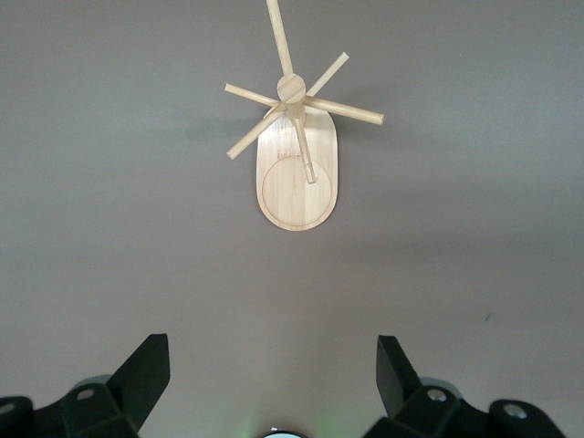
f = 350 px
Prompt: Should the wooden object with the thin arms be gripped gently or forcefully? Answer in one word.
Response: Gently

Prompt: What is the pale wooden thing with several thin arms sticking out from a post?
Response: A wooden rack with pegs

Prompt: How far off is the spot at (94, 411) from the rack at pixel (297, 174) (millimetres)? Digits only.
Response: 524

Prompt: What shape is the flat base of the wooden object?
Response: The base is a long oval with rounded ends.

